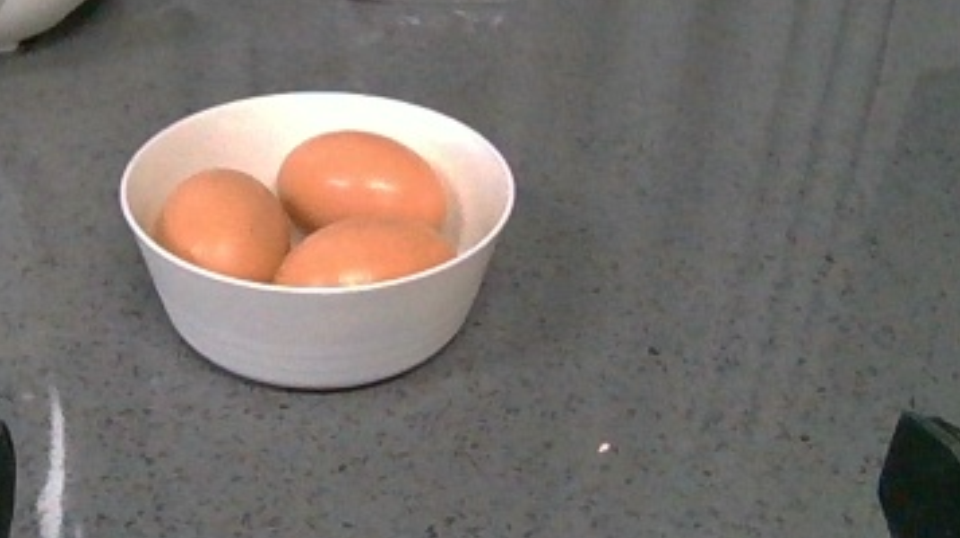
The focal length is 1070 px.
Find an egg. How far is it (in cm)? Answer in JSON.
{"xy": [221, 221], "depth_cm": 31.6}
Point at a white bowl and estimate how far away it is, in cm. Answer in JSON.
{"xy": [318, 340], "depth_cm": 29.2}
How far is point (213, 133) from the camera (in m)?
0.36
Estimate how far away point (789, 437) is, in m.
0.30
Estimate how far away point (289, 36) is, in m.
0.55
